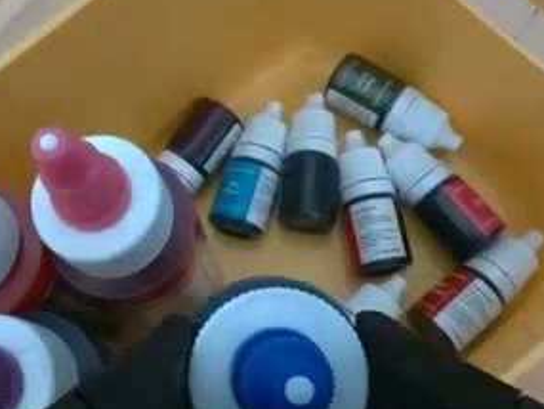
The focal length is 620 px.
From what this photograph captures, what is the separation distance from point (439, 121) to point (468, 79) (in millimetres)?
18

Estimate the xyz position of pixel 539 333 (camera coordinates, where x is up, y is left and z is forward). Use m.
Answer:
(-0.037, -0.076, 0.185)

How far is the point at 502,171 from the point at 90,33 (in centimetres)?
13.9

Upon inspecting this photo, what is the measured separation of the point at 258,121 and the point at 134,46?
0.053 m

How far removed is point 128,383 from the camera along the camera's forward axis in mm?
74

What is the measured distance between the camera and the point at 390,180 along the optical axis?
212mm

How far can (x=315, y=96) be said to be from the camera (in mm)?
226

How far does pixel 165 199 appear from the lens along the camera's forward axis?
121 mm

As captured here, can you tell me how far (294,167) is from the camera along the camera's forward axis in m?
0.212

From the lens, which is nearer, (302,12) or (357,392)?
(357,392)

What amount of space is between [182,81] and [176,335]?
0.136 metres

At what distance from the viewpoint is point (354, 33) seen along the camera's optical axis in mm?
222

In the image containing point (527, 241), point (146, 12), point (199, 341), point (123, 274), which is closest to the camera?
point (199, 341)

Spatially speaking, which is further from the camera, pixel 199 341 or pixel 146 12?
pixel 146 12

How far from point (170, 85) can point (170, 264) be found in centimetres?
9.7

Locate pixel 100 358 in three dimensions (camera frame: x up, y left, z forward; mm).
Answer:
(-31, 35, 122)

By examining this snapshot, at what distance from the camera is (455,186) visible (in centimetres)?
20.9

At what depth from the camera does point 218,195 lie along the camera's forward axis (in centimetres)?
21.3

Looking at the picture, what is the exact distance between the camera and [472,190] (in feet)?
0.724

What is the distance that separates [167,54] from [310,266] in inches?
3.35

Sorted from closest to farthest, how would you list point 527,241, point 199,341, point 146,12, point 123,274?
1. point 199,341
2. point 123,274
3. point 146,12
4. point 527,241

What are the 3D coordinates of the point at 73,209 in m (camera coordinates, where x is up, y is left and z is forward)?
(-0.001, 0.037, 0.110)

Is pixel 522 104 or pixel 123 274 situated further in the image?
pixel 522 104
